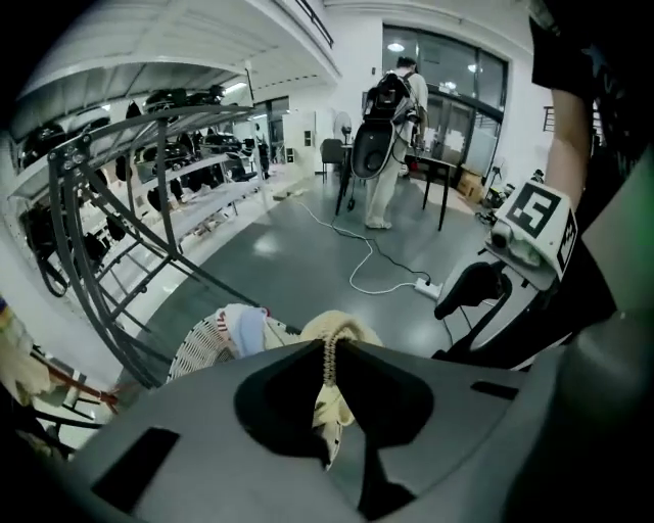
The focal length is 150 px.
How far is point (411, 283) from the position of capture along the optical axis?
0.98m

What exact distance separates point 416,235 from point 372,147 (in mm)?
944

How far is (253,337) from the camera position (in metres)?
0.37

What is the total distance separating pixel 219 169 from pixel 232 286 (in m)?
1.71

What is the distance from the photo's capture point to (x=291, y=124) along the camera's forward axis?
10.736ft

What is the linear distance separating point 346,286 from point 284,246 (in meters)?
0.65

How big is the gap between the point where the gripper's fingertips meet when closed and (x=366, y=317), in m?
0.77

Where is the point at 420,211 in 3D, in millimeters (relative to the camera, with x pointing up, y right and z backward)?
(714, 1291, -1928)

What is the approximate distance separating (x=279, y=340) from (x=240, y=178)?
12.616 ft

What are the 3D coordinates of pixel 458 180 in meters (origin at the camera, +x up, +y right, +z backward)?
(2.342, 3.677, -3.308)

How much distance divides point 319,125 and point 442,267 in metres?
4.39

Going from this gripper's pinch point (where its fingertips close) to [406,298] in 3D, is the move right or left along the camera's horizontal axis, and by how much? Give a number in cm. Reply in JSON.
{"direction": "right", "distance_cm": 47.8}

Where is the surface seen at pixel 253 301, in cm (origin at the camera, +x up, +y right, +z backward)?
(-21.7, -41.1, -79.3)

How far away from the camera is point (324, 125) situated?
10.597 feet

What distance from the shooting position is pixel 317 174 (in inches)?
155.35

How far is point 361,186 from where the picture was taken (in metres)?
2.73

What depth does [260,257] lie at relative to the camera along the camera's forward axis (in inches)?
45.86

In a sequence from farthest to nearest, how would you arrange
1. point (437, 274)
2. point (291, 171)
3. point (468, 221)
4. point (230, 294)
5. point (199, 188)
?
point (291, 171) > point (468, 221) > point (199, 188) > point (437, 274) > point (230, 294)

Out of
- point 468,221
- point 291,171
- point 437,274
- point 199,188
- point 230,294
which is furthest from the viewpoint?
point 291,171

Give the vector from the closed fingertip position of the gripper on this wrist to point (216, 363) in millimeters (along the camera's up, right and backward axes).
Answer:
(-268, -366, -268)

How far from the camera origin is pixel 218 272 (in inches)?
40.80

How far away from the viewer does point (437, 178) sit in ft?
11.91

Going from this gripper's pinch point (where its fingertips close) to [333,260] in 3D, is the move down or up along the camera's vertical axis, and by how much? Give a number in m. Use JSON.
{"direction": "up", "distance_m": 0.066}

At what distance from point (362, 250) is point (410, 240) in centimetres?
53.6

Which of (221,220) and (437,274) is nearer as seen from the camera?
(437,274)

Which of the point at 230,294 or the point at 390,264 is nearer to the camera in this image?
the point at 230,294
